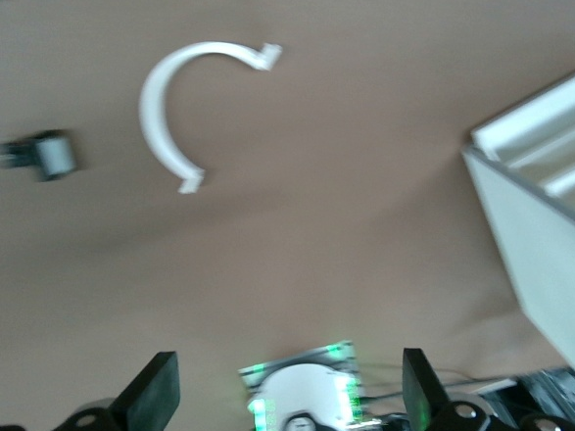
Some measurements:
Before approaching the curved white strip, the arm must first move 1.9 inches left and 8.1 inches up.
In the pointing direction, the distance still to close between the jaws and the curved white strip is 10.3 inches.
